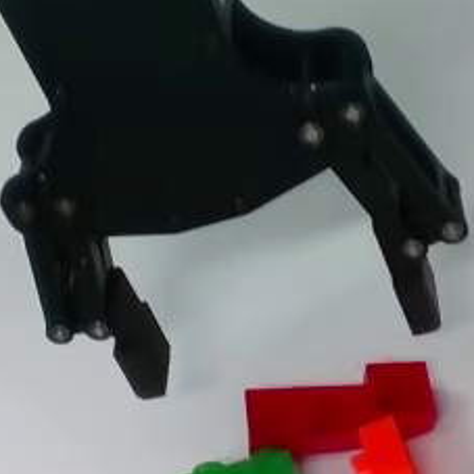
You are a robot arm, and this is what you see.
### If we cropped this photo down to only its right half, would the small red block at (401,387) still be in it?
yes

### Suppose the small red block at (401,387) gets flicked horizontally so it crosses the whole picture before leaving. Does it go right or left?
left

